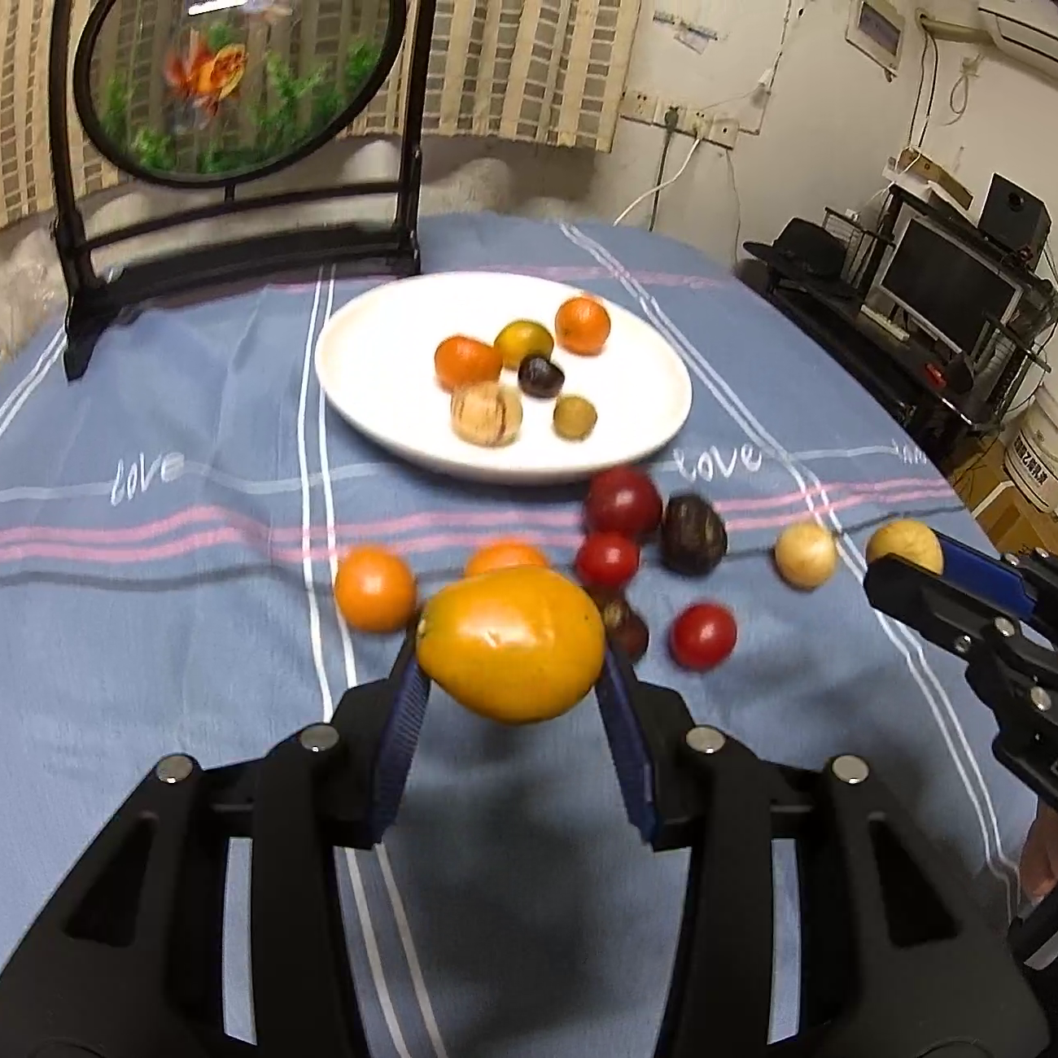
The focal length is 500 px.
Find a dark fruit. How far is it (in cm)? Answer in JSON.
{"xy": [691, 533], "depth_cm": 23.9}
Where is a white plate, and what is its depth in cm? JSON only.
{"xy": [379, 384], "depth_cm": 31.8}
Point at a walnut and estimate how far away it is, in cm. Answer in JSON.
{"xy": [484, 413], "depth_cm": 27.4}
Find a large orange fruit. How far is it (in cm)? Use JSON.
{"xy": [510, 642], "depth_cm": 9.9}
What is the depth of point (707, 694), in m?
0.209
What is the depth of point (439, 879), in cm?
14.4
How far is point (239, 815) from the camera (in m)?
0.063
